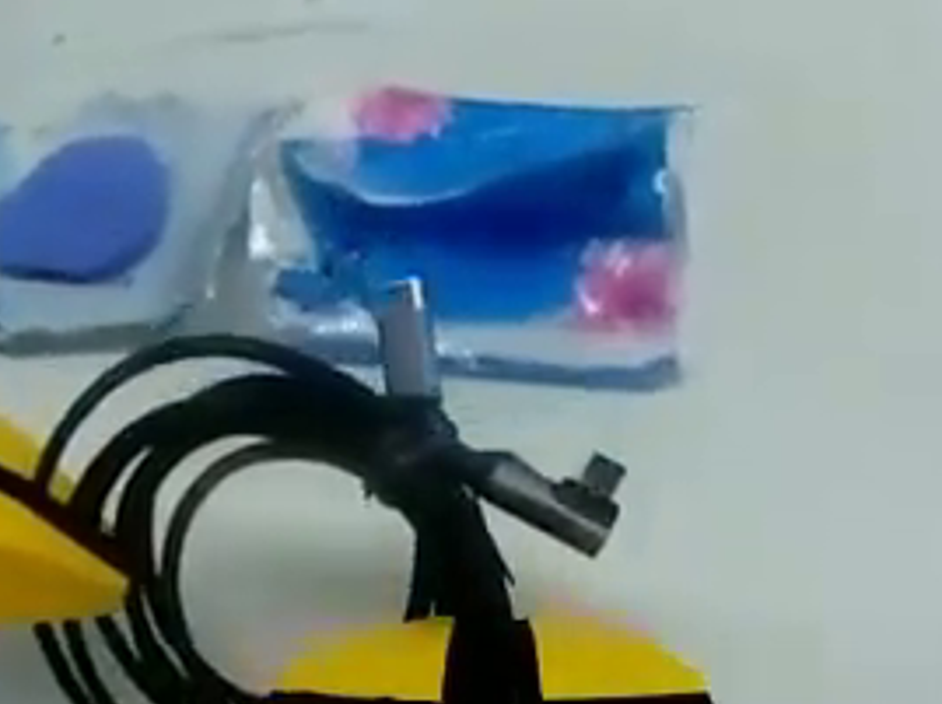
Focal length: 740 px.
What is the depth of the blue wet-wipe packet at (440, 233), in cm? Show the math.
Actual size ≈ 13.5 cm
Edges: (255, 221), (684, 250)
Apparent size = √((684 - 255)² + (250 - 221)²) = 430 px
Distance = focal length · actual size / apparent size = 740 · 13.5 / 430 = 23.2 cm
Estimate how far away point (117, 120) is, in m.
0.311
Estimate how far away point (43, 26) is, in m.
0.445
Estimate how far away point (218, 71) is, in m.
0.339
